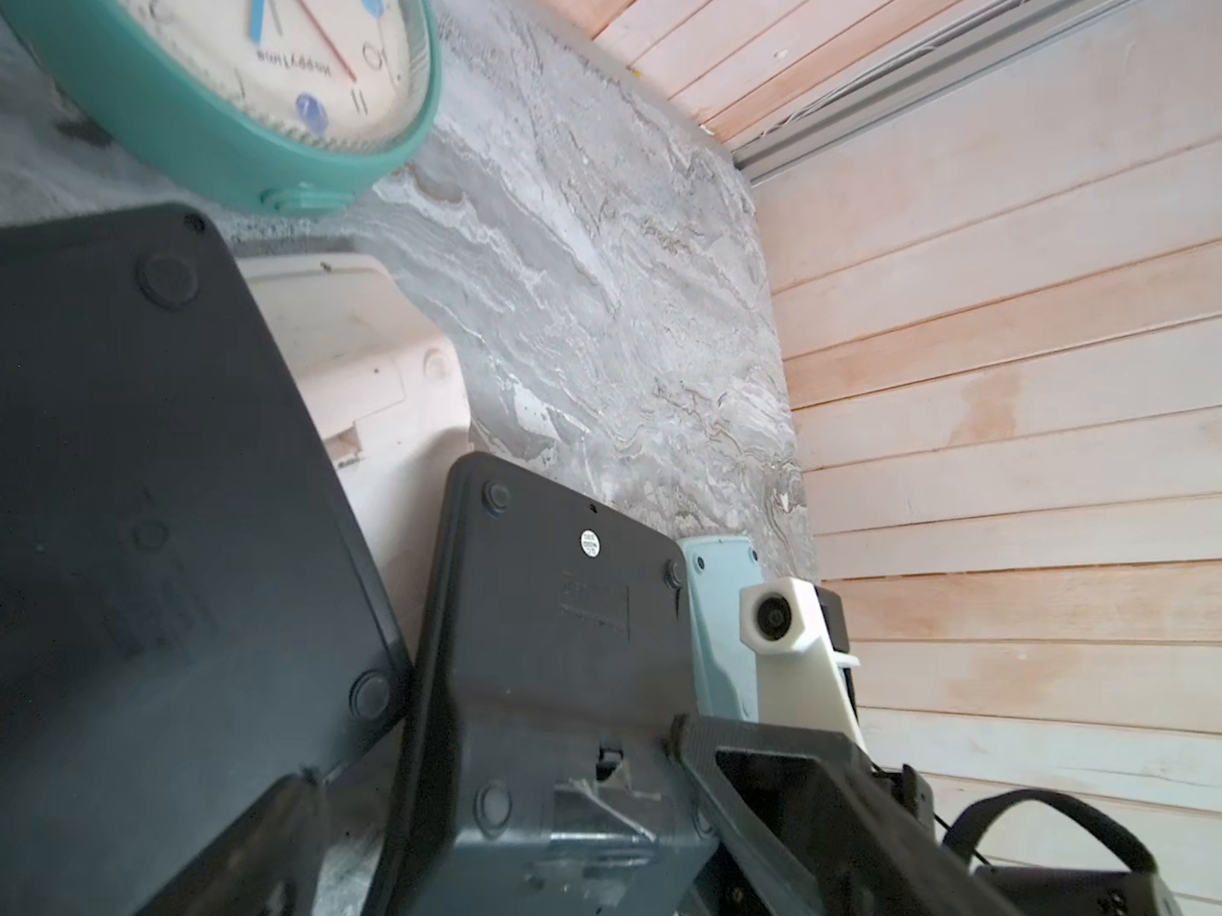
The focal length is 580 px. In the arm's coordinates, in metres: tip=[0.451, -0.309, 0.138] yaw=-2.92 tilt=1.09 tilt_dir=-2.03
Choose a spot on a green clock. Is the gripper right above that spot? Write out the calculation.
Green clock: pixel (247, 54)
Spot straight below the gripper: (341, 748)
Gap right in the picture ≈ -0.046 m
Gap up in the picture ≈ 0.164 m
Picture right, in the arm's axes = (cos(yaw), sin(yaw)) = (cos(-2.92), sin(-2.92)) = (-0.976, -0.220)
Picture up, in the arm's axes = (-sin(yaw), cos(yaw)) = (0.220, -0.976)
Move = gap right × picture right + gap up × picture up = -0.046 × (-0.976, -0.220) + 0.164 × (0.220, -0.976) = (0.081, -0.150) m
Target = tip + move = (0.451, -0.309) + (0.081, -0.150) = (0.532, -0.459) m
Distance to move = √(0.081² + (-0.150)²) = 0.170 m
Lined up (within 0.02 m)? 0.170 ≥ 0.02, so no
